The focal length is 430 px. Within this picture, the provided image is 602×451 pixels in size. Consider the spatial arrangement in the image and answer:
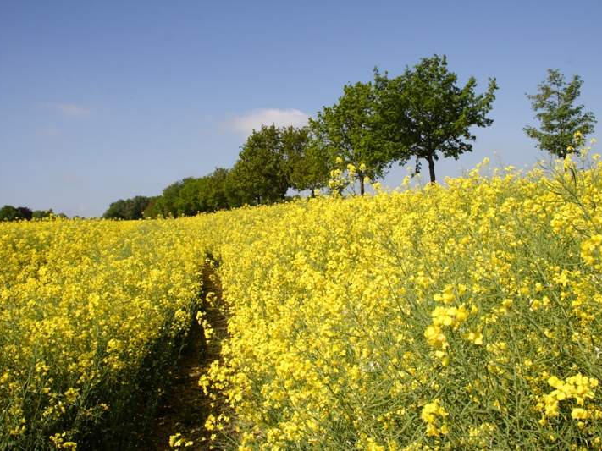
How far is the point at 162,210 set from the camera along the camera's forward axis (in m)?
70.2

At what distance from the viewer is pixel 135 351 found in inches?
198

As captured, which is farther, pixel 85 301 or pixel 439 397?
pixel 85 301

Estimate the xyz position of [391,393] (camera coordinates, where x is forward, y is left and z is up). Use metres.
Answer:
(2.45, -0.51, -0.96)

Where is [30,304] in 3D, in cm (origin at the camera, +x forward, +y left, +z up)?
(530, 329, -95)

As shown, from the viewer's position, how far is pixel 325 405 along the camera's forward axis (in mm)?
2727

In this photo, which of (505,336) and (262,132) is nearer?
(505,336)

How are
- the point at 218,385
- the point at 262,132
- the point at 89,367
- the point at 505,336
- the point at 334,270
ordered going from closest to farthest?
the point at 505,336 → the point at 218,385 → the point at 89,367 → the point at 334,270 → the point at 262,132

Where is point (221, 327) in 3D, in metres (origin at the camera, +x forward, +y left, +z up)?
(7.53, 1.38, -1.78)

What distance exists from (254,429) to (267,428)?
130 mm

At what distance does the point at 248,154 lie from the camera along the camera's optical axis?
123ft

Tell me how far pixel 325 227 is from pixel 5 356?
494 cm

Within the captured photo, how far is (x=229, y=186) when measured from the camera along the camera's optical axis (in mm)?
43971

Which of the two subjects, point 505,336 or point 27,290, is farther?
point 27,290

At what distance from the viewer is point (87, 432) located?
13.0 ft

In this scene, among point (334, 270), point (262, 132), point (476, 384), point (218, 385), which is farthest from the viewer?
point (262, 132)

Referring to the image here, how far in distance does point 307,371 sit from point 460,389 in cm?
104

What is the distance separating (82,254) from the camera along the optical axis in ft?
38.2

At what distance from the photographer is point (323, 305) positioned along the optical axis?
11.0ft

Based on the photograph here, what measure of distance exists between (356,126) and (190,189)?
36966 mm

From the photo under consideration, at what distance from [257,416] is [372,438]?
1.64 meters

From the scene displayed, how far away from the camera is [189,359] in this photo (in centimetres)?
674

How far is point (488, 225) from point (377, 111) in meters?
20.7
